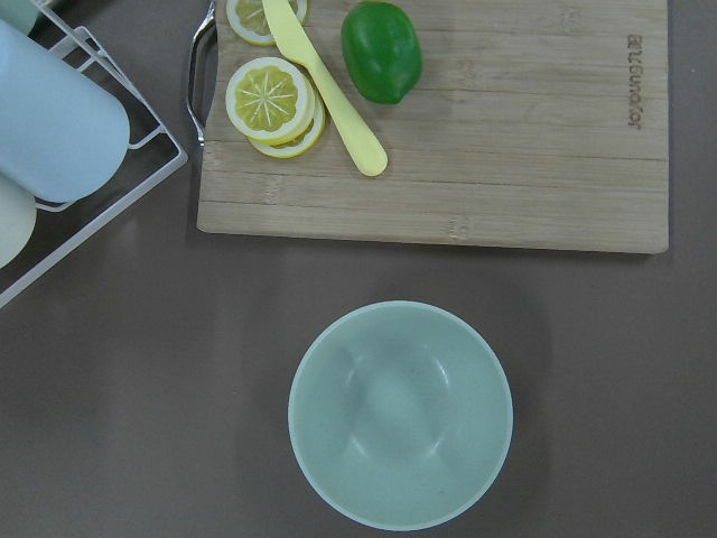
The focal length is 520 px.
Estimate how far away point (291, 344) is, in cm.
38.0
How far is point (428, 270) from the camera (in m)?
0.381
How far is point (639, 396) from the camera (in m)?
0.365
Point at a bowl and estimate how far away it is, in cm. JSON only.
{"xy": [401, 406], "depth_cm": 37.1}
